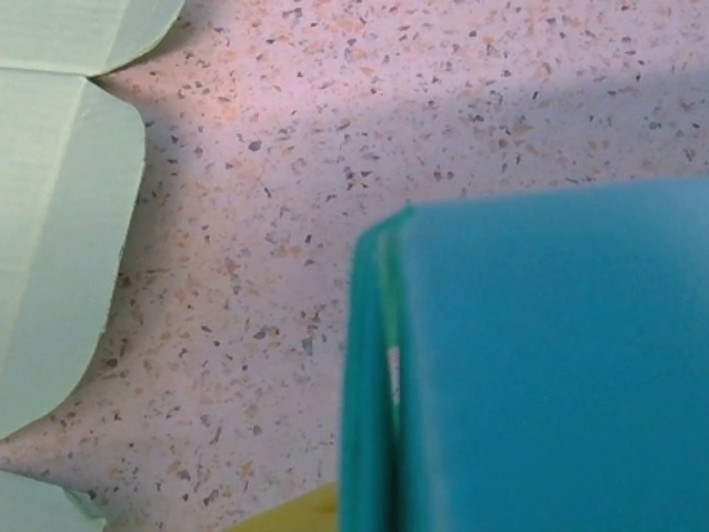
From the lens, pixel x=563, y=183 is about fifteen centimetres away.
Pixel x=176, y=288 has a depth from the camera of fifteen centimetres.
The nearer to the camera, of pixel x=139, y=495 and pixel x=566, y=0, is pixel x=139, y=495.
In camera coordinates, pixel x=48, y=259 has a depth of sixteen centimetres.
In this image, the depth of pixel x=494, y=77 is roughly sixteen centimetres.
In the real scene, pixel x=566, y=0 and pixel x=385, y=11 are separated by five centimetres, point to point.
